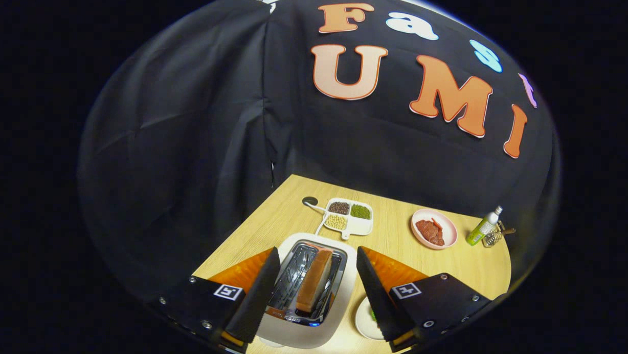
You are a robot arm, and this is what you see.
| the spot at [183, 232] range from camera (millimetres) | 581 |
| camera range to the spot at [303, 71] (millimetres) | 655 |
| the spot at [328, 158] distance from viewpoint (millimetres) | 826 |
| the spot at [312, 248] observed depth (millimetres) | 229 |
